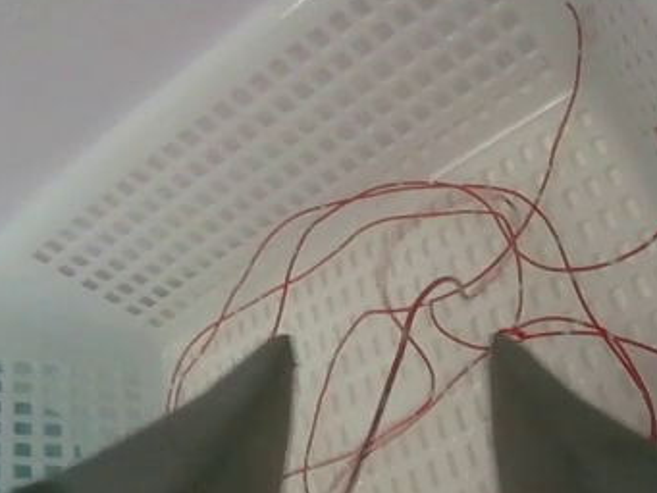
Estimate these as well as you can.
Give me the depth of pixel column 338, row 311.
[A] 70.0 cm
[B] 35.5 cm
B
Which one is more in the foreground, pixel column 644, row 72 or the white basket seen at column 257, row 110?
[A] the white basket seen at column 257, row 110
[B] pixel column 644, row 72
B
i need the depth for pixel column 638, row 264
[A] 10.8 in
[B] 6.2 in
A
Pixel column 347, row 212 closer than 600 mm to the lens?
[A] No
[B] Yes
B
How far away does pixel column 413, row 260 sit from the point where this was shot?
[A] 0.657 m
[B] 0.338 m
B
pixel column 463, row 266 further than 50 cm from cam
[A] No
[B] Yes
A
